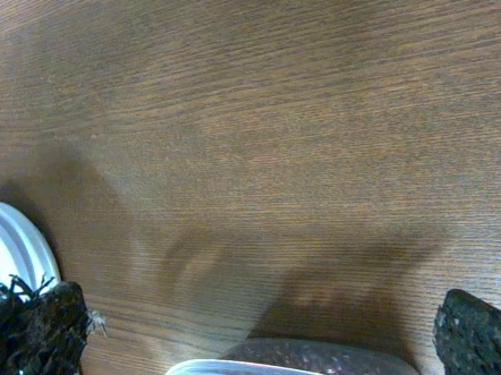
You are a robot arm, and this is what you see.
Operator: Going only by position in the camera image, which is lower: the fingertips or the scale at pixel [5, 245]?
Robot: the fingertips
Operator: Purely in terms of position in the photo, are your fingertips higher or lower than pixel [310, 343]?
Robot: higher
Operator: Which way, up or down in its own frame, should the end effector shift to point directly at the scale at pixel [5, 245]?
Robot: down
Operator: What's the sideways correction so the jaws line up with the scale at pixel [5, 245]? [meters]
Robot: left 0.216
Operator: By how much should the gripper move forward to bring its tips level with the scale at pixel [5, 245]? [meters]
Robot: 0.174
